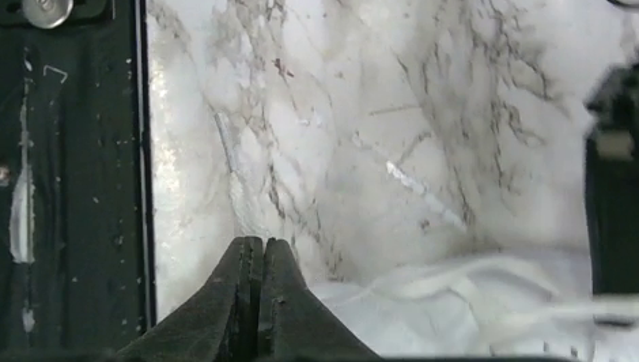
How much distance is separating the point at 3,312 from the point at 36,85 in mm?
127

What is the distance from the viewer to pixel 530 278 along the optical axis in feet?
0.917

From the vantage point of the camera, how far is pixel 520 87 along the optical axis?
33.5cm

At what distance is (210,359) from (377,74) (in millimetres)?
277

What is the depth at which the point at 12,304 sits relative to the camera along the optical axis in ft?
1.017

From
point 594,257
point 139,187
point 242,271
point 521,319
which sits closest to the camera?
point 242,271

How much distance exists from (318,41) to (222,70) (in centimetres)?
5.7

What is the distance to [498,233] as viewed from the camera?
12.75 inches

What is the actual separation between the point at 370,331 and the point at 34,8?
0.257m

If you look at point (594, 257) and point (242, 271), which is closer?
point (242, 271)

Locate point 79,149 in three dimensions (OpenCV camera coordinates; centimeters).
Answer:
(-13.5, -1.8, 32.4)

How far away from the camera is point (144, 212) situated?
0.321m

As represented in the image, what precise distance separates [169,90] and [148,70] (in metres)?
0.017

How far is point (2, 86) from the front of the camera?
1.063 ft

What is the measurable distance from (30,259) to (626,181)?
28.6 cm

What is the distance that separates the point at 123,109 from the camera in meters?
0.328

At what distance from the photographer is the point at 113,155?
324 mm

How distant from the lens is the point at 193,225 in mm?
320

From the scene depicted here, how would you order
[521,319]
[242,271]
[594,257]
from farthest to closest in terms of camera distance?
1. [521,319]
2. [594,257]
3. [242,271]

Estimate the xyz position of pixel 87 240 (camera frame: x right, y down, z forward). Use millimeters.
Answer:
(-128, 32, 318)

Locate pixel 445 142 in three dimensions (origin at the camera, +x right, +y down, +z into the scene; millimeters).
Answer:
(69, -21, 330)

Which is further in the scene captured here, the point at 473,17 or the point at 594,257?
the point at 473,17

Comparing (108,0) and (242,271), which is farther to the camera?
(108,0)
